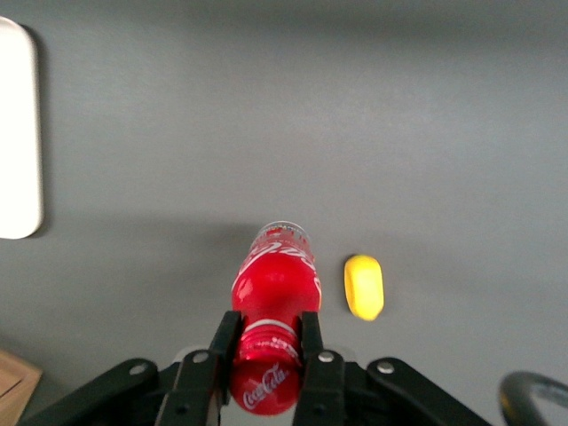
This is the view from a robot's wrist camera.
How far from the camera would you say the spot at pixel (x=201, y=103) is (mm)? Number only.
414
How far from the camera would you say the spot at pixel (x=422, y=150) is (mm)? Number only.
420
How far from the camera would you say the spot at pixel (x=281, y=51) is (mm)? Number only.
401
